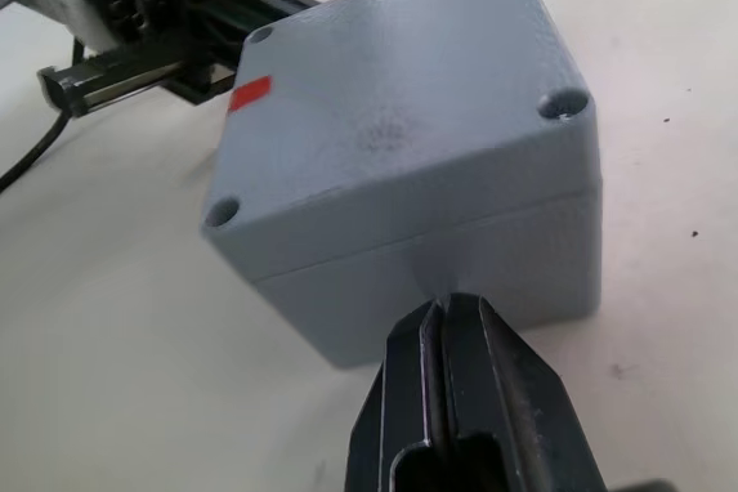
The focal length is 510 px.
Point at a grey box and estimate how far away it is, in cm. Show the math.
Pixel: (414, 164)
Opposite edges: (206, 207), (595, 125)
Apparent size = sqrt((595 - 206)**2 + (207 - 125)**2) = 398 px
Real size ~ 6.5 cm
Distance from the camera = focal length * real size / apparent size = 510 * 6.5 / 398 = 8.3 cm
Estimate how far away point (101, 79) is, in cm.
14.9
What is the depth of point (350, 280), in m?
0.10
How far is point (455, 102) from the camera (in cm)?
8.4
